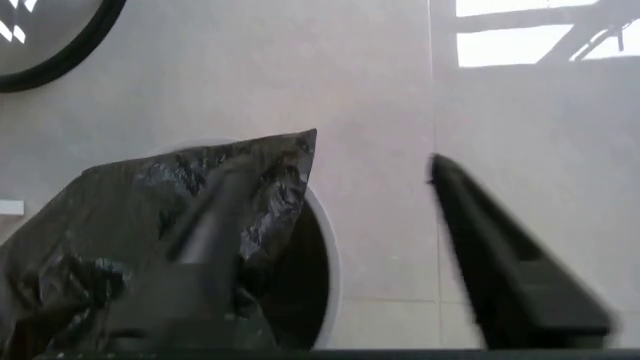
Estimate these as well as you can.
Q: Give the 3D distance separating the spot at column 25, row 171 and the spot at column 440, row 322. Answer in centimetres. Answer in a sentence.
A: That's roughly 79.8 centimetres.
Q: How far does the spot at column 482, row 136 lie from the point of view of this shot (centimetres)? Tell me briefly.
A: Around 51.9 centimetres.
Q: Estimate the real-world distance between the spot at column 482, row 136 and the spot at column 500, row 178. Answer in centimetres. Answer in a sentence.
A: It comes to 7.2 centimetres.
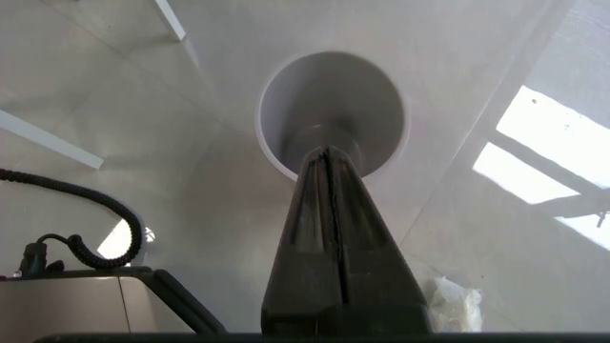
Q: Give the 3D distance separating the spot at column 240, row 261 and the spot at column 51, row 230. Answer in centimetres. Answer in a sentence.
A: That's roughly 42.7 centimetres.
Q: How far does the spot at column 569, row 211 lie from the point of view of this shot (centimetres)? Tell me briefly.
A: Around 67.4 centimetres.
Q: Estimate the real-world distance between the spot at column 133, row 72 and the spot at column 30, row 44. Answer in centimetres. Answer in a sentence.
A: It comes to 30.5 centimetres.
